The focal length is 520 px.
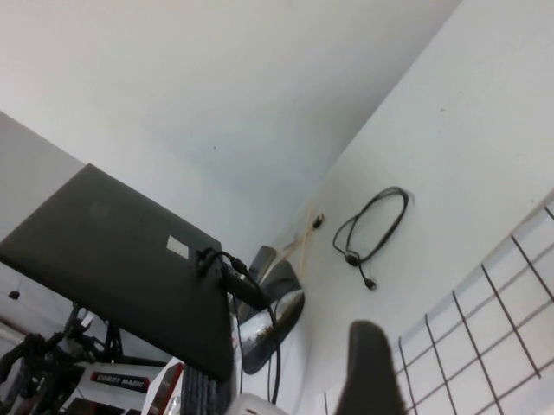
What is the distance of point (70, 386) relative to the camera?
2490 mm

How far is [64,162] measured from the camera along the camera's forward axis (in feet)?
6.573

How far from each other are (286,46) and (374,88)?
0.234 m

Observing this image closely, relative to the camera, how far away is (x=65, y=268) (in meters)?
0.625

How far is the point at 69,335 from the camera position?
2562 millimetres

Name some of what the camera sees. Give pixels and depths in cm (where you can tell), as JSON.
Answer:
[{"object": "laptop", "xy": [122, 269], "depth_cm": 70.3}, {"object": "loose cable", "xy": [372, 226]}]

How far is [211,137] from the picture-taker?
1400mm

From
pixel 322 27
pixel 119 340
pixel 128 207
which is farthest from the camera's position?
pixel 119 340

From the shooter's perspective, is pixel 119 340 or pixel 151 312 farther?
pixel 119 340

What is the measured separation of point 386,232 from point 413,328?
0.655 feet

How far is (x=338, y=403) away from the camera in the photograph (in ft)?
1.962

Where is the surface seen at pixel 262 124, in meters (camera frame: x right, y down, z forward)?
(-0.033, -0.245, 1.364)

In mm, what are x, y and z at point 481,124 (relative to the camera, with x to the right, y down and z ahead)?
(261, -119, 671)

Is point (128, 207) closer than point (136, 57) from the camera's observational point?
Yes

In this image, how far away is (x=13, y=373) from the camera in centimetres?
236.5

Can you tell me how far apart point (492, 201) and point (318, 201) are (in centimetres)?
51.9

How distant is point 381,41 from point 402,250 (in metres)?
0.704

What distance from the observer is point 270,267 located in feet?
3.438
